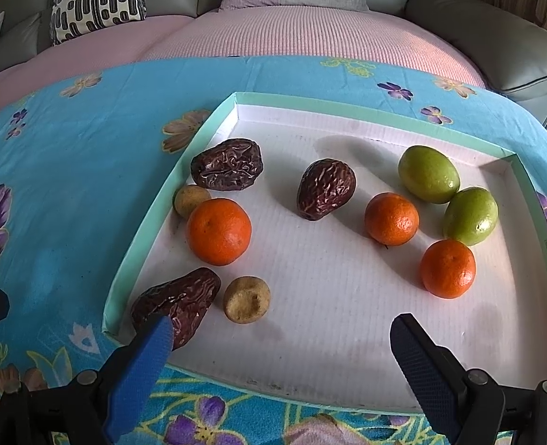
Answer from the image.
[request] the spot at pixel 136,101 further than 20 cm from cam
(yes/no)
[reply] Yes
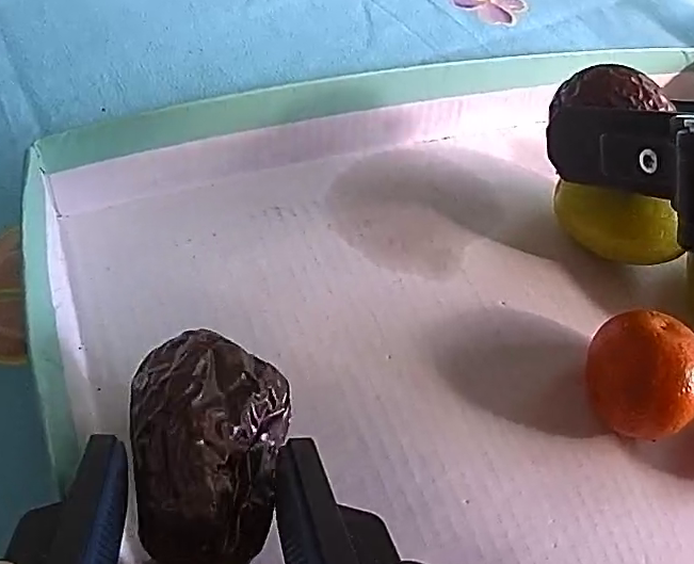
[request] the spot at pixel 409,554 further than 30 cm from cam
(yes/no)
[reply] No
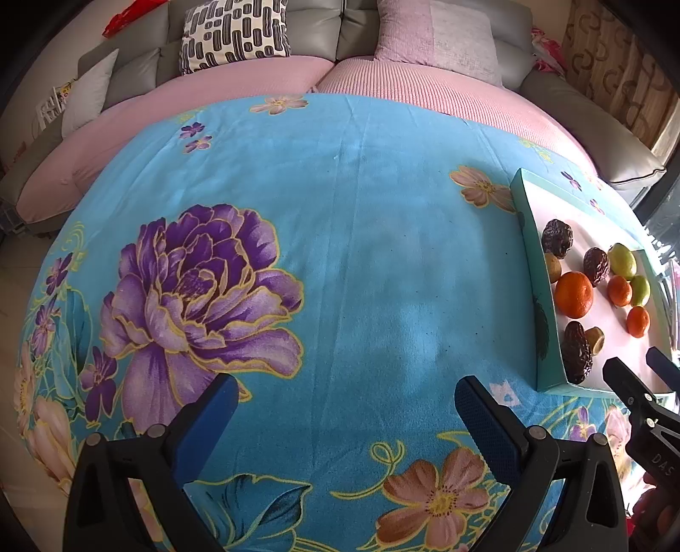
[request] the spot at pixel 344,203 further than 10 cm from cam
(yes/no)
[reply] Yes
